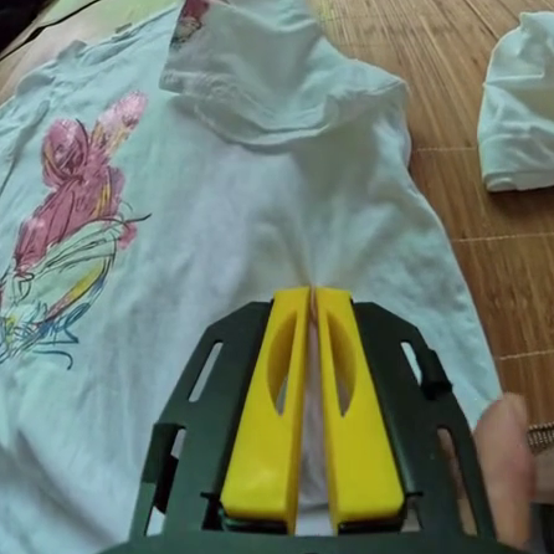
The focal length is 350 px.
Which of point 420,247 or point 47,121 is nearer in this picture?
point 420,247

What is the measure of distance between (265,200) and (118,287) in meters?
0.108

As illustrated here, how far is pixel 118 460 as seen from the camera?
0.166 meters

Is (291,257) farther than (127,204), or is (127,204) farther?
(127,204)

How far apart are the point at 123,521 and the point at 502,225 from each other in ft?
0.893

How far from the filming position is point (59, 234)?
0.261 m

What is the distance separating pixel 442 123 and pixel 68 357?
0.300 metres

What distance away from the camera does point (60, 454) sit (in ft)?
0.576

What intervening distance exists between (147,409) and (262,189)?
14.5 centimetres

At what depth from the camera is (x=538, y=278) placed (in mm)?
158

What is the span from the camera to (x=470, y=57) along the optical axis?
0.810 feet

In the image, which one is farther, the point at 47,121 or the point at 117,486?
the point at 47,121

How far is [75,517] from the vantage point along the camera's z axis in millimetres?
160

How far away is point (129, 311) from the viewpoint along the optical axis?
0.204m

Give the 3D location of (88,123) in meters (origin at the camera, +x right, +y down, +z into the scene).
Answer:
(-0.197, -0.161, 0.321)

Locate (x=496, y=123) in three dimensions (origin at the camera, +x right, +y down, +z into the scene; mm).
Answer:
(132, -99, 179)

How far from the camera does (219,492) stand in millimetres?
60

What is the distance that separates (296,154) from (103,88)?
282 millimetres

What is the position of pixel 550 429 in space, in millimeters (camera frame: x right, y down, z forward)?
(134, 72, 125)

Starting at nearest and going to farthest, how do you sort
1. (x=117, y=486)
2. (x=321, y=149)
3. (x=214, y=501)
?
(x=214, y=501) < (x=117, y=486) < (x=321, y=149)

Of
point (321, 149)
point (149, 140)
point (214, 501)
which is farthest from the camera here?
point (149, 140)

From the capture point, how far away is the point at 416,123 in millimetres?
225

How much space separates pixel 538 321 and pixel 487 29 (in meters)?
0.306
